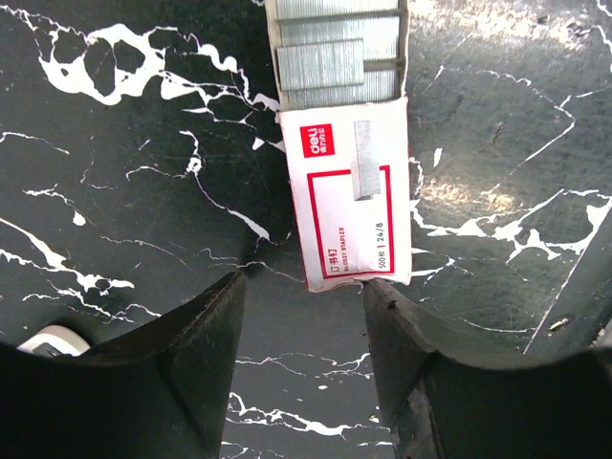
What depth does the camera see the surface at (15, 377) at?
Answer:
Approx. 0.038 meters
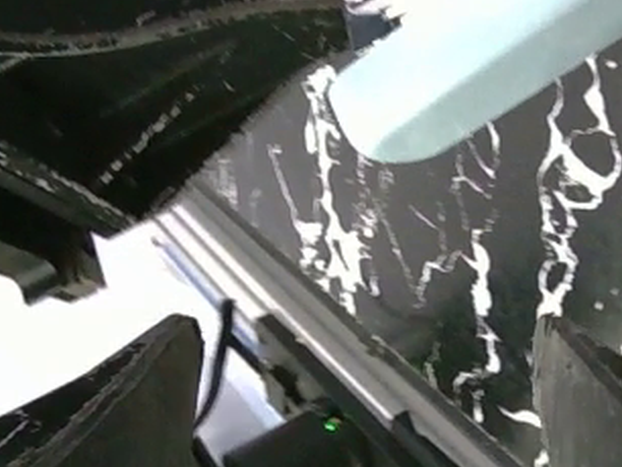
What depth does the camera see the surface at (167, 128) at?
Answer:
Approx. 0.180 meters
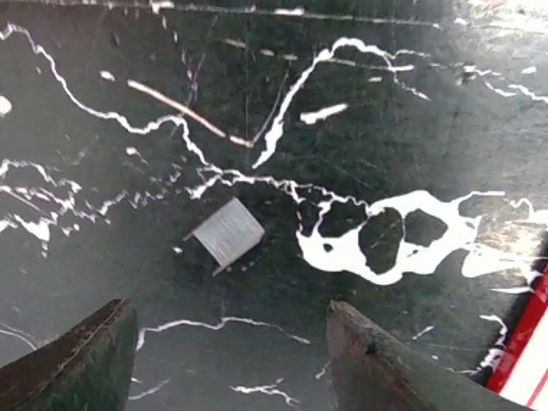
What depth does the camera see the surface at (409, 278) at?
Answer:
Approx. 0.146 meters
